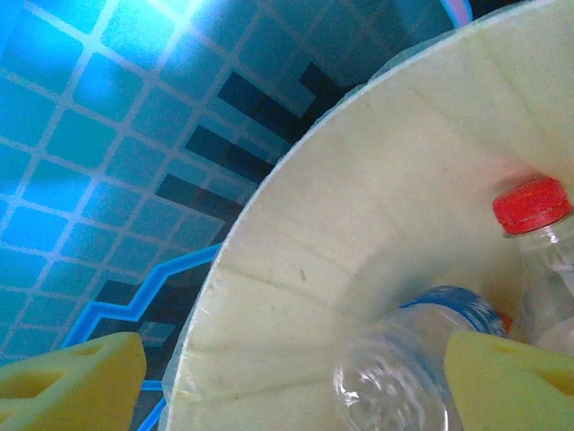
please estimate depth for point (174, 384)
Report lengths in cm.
15.9 centimeters.
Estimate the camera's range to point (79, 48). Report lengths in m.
0.190 meters.
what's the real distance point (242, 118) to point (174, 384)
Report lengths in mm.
176 millimeters.
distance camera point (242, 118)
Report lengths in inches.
10.0 inches.
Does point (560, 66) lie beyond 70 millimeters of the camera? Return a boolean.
True
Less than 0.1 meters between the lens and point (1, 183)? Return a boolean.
False
